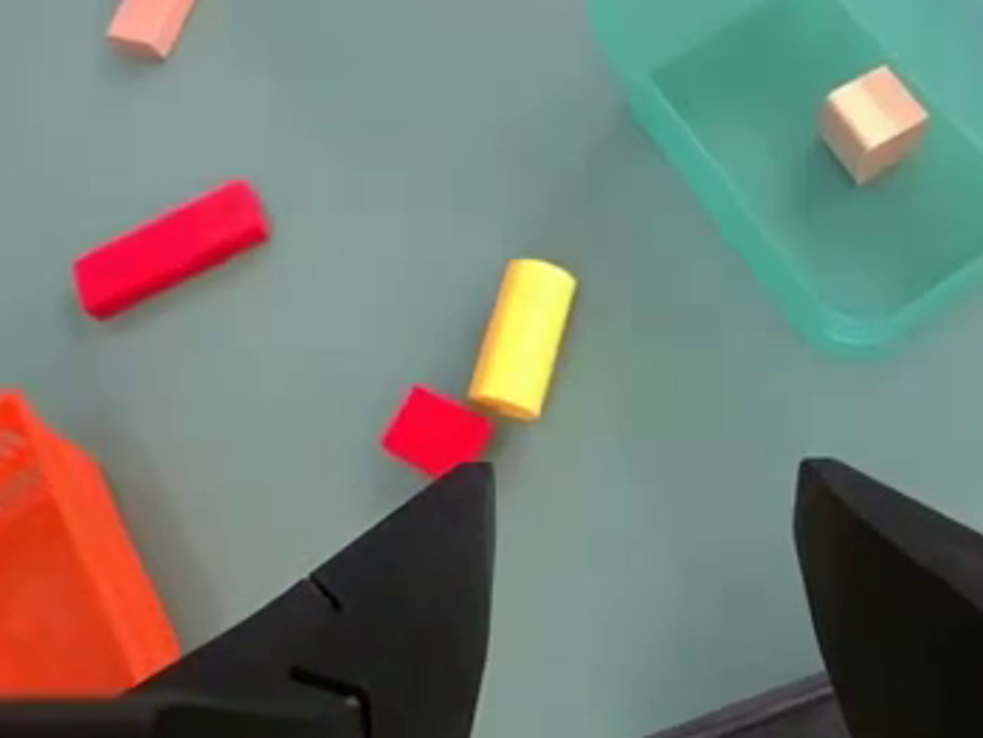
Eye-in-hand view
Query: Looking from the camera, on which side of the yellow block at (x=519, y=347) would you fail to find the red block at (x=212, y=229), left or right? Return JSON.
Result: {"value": "right"}
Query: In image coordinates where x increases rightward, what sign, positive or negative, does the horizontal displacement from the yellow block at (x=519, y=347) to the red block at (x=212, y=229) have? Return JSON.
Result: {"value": "negative"}
